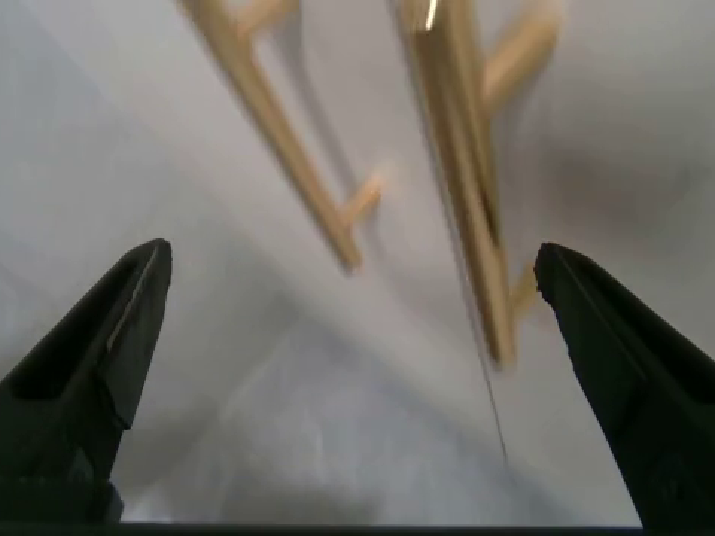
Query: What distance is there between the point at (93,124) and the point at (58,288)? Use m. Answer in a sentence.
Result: A straight line from the point at (93,124) to the point at (58,288) would be 0.203 meters long.
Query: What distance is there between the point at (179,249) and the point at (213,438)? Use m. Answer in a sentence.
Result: A straight line from the point at (179,249) to the point at (213,438) would be 0.405 meters long.
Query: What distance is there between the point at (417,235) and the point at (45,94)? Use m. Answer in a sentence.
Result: A straight line from the point at (417,235) to the point at (45,94) would be 0.396 meters long.
